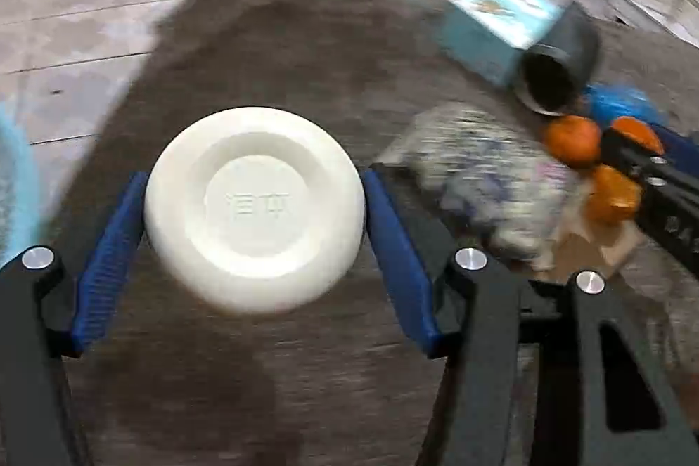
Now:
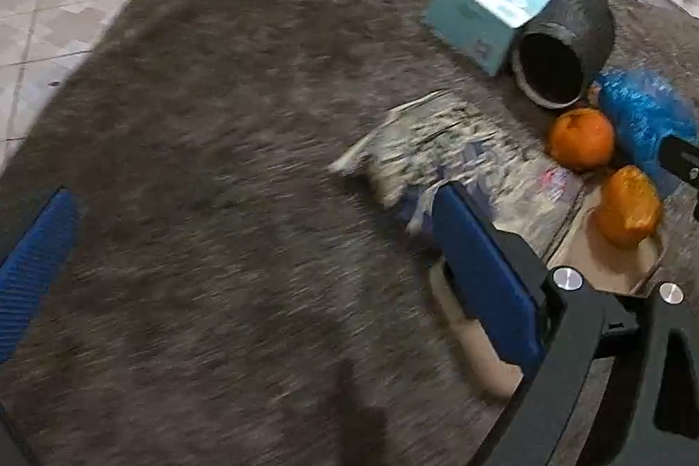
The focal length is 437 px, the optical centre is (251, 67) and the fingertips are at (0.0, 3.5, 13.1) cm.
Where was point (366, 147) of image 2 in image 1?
[402, 145]
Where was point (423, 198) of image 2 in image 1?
[454, 184]
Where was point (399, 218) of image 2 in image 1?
[435, 199]
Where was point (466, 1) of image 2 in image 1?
[477, 26]
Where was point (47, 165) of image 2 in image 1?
[119, 164]
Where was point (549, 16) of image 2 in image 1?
[548, 40]
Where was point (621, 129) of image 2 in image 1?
[604, 133]
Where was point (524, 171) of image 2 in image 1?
[530, 164]
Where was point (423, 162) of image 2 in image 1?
[451, 156]
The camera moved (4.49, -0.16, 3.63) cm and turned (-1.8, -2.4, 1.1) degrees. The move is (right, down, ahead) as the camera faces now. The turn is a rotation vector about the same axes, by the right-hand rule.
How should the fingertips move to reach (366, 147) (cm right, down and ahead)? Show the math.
In image 1: (402, 145)
Lens distortion: too large to triangulate
Estimated depth ≈ 18.8 cm
Right of the camera ≈ 5.2 cm
Down from the camera ≈ 3.6 cm
From the fingertips = (right, down, depth) − fingertips = (5.2, 3.6, 18.8) − (0.0, 3.5, 13.1) = (5.2, 0.1, 5.7) cm
Would the fingertips close on that exact spot? no
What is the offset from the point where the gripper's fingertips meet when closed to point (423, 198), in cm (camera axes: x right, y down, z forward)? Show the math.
In image 1: (454, 184)
Lens distortion: too large to triangulate
Estimated depth ≈ 16.9 cm
Right of the camera ≈ 7.3 cm
Down from the camera ≈ 5.6 cm
From the fingertips = (right, down, depth) − fingertips = (7.3, 5.6, 16.9) − (0.0, 3.5, 13.1) = (7.3, 2.1, 3.8) cm
Would the fingertips close on that exact spot? no
